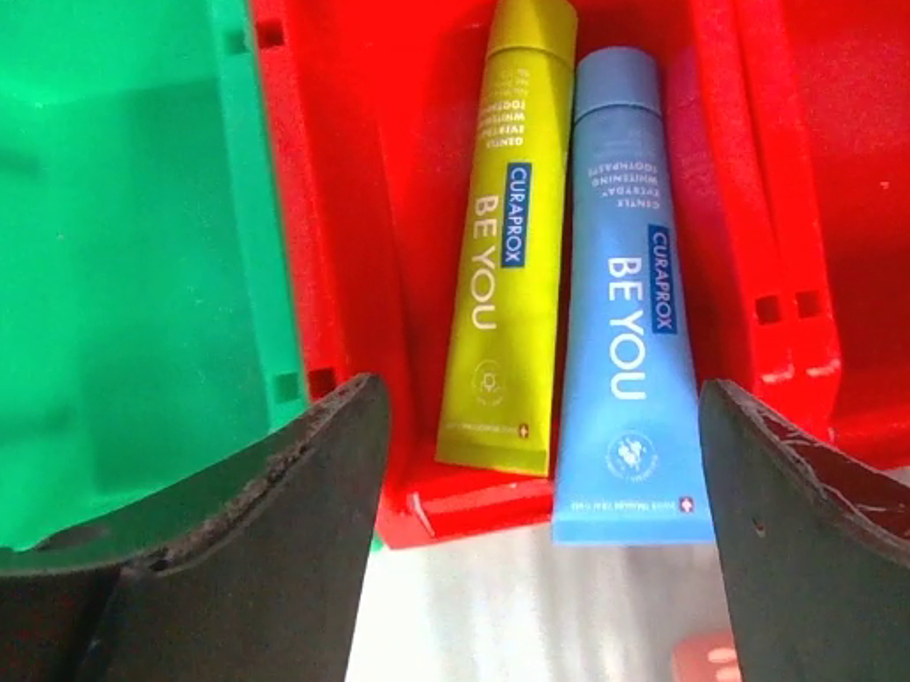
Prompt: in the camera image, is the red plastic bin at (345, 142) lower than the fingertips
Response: no

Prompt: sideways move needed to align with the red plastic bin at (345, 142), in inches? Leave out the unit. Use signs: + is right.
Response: -2.3

